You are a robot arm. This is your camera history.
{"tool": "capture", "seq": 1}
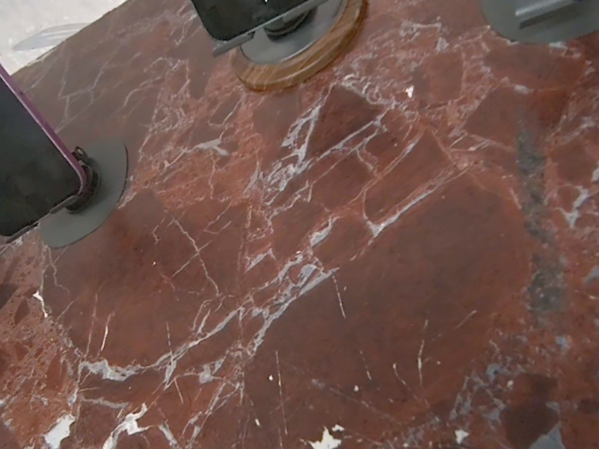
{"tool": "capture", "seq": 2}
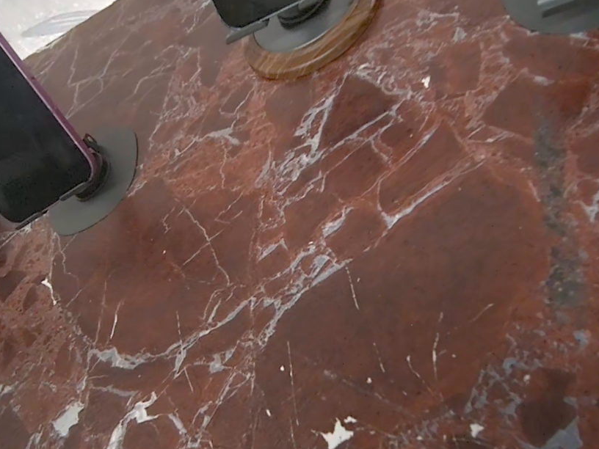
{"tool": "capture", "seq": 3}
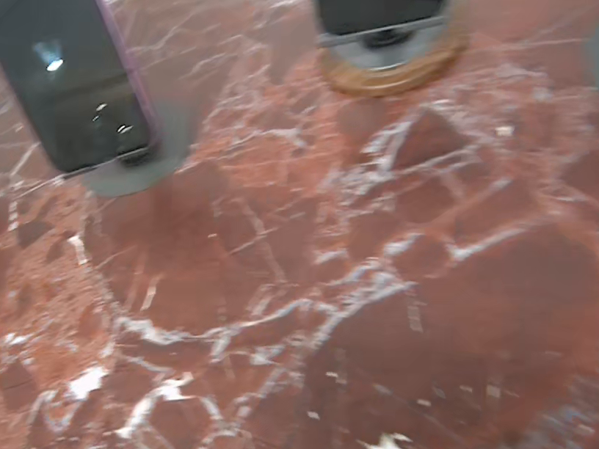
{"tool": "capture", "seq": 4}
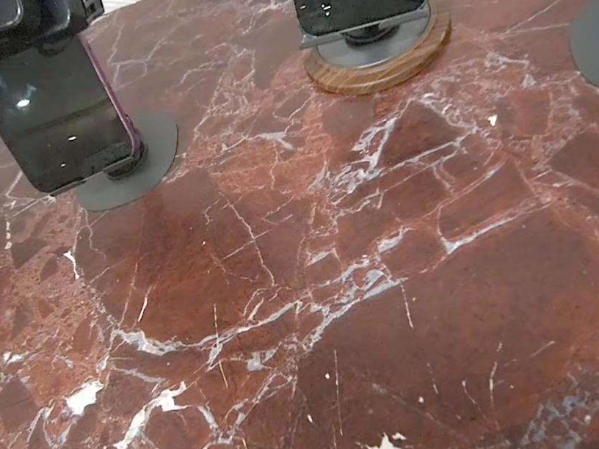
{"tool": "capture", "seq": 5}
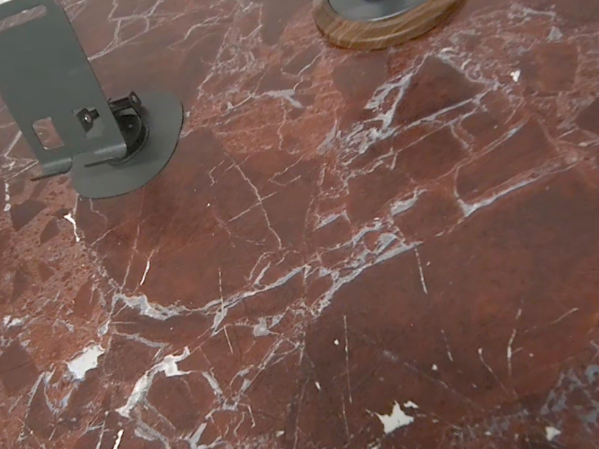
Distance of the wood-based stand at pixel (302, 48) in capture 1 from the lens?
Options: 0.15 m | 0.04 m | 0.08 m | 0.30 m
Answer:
0.30 m
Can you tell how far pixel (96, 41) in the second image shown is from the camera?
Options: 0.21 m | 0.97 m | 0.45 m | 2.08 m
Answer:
0.45 m
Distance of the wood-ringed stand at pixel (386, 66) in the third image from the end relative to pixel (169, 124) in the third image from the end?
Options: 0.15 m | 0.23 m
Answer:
0.15 m
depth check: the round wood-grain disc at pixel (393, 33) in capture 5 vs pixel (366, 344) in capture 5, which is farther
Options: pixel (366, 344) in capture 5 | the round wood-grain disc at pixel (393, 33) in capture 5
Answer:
the round wood-grain disc at pixel (393, 33) in capture 5
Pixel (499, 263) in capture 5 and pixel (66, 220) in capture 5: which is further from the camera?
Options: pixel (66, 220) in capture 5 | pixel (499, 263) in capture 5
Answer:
pixel (66, 220) in capture 5
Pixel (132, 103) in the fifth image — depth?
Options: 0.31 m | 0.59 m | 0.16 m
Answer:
0.31 m
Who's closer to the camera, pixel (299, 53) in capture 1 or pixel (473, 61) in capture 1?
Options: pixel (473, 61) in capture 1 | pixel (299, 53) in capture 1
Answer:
pixel (473, 61) in capture 1
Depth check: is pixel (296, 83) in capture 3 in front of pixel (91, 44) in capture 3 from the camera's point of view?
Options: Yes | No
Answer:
No
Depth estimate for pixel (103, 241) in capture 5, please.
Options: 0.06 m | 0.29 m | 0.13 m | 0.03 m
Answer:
0.29 m
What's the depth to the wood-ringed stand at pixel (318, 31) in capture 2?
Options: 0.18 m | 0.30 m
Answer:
0.30 m
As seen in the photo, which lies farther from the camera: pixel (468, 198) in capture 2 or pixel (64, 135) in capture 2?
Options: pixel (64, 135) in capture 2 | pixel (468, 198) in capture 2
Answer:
pixel (64, 135) in capture 2
